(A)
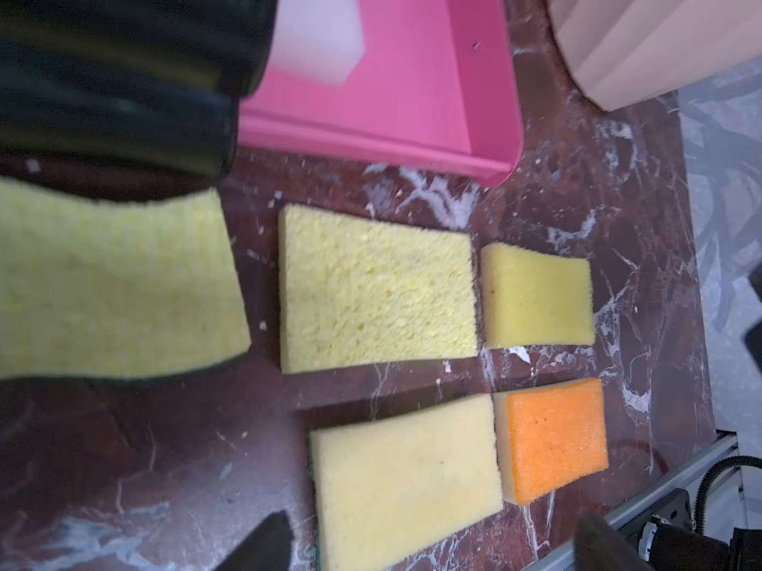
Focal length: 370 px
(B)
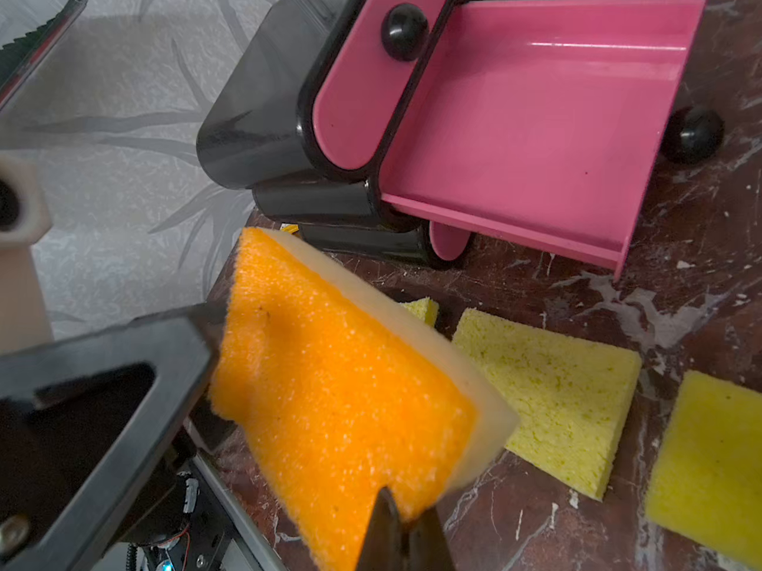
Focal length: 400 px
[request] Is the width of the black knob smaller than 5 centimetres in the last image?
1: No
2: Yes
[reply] 2: Yes
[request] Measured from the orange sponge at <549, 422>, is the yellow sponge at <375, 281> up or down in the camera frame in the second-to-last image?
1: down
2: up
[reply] 2: up
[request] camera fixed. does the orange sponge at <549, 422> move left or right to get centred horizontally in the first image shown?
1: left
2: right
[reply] 1: left
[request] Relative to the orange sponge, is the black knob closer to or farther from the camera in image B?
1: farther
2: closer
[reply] 1: farther
